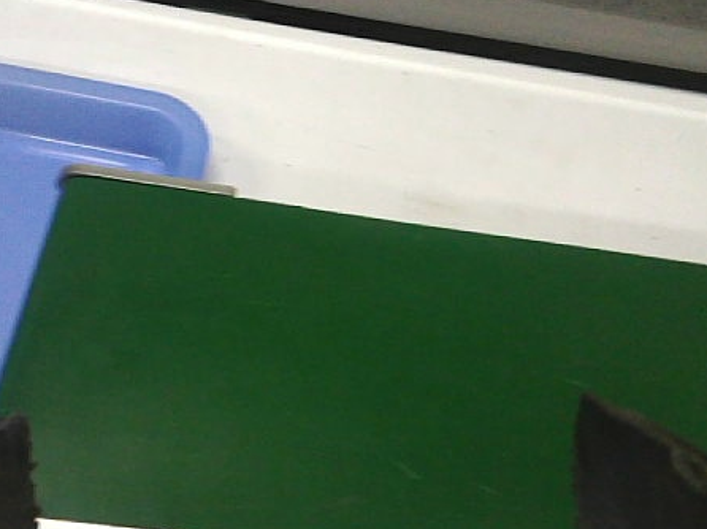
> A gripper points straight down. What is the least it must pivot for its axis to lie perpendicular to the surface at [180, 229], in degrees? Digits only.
3
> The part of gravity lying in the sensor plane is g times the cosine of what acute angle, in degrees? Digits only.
56
